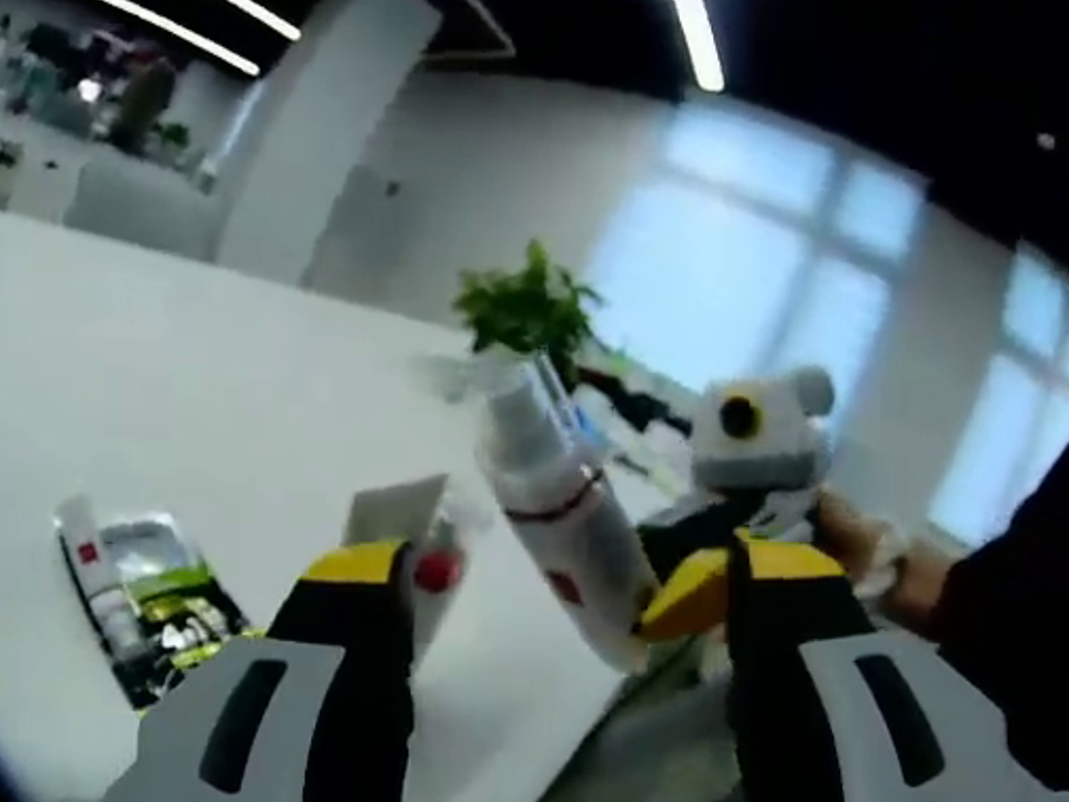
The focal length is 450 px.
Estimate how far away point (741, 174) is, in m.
2.28
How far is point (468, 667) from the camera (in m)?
0.28
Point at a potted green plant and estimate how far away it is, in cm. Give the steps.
Location: (528, 307)
Edges: (462, 279), (589, 328)
Apparent span = √((589 - 462)² + (328 - 279)²) = 136 px
True span ≈ 34.4 cm
Distance from the camera = focal length × true span / apparent span = 450 × 34.4 / 136 = 113.8 cm
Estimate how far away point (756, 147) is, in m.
2.26
